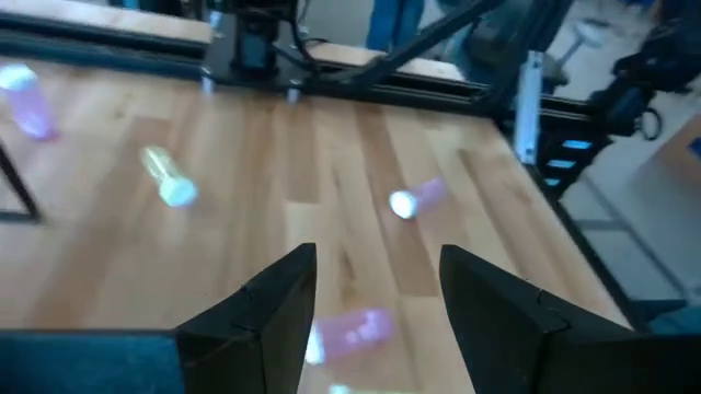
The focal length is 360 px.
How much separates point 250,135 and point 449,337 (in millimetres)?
288

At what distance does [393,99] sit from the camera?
50.3 cm

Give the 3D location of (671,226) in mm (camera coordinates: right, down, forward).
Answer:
(1765, 145, 1941)

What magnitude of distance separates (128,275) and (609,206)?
2303mm

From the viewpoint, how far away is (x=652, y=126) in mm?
593

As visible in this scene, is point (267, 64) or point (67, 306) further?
point (267, 64)

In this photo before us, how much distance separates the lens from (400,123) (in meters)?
0.48

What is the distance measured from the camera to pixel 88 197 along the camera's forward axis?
29.5 cm

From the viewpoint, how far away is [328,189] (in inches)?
14.25

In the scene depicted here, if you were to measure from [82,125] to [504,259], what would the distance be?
0.44 meters

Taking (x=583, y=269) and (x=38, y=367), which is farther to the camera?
(x=583, y=269)

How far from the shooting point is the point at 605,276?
361mm

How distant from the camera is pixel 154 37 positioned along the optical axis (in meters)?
0.46

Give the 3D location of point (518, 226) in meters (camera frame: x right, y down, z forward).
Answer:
(0.181, 0.029, 0.387)

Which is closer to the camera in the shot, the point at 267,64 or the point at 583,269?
the point at 583,269

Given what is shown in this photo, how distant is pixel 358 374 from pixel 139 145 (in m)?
0.30

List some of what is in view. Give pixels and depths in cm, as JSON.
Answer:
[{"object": "pink bottle", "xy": [353, 329], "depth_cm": 25.3}]

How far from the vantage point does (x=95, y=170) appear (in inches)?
12.48
